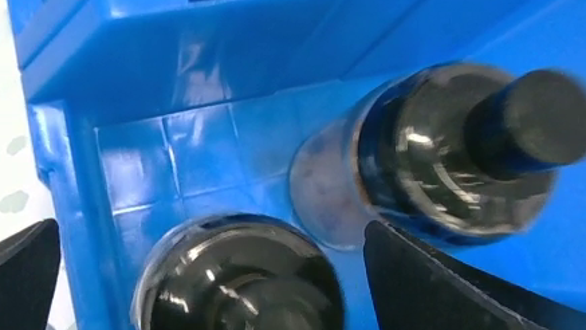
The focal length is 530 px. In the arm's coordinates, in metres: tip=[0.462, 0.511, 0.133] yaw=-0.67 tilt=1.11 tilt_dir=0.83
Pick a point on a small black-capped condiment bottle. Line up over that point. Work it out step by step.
Small black-capped condiment bottle: pixel (239, 310)
Spot straight below the gripper: (210, 233)
Error right in the image: about 0.003 m
Error up in the image: about -0.020 m
Image right, in the arm's axes = (cos(yaw), sin(yaw)) = (cos(-0.67), sin(-0.67)) = (0.784, -0.621)
Image up, in the arm's axes = (-sin(yaw), cos(yaw)) = (0.621, 0.784)
Move = error right * image right + error up * image up = 0.003 * (0.784, -0.621) + (-0.020) * (0.621, 0.784) = (-0.010, -0.018) m
Target = tip + move = (0.462, 0.511) + (-0.010, -0.018) = (0.452, 0.493) m
Length of the move = sqrt((-0.010)^2 + (-0.018)^2) = 0.021 m
Already lined up (within 0.02 m)? 0.021 >= 0.02, so no
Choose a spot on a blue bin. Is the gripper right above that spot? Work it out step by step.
Blue bin: pixel (183, 62)
Spot straight below the gripper: (210, 233)
Error right in the image: about -0.006 m
Error up in the image: about 0.067 m
Image right, in the arm's axes = (cos(yaw), sin(yaw)) = (cos(-0.67), sin(-0.67)) = (0.784, -0.621)
Image up, in the arm's axes = (-sin(yaw), cos(yaw)) = (0.621, 0.784)
Move = error right * image right + error up * image up = -0.006 * (0.784, -0.621) + 0.067 * (0.621, 0.784) = (0.037, 0.056) m
Target = tip + move = (0.462, 0.511) + (0.037, 0.056) = (0.499, 0.567) m
Length of the move = sqrt(0.037^2 + 0.056^2) = 0.067 m
Lined up (within 0.02 m)? 0.067 >= 0.02, so no
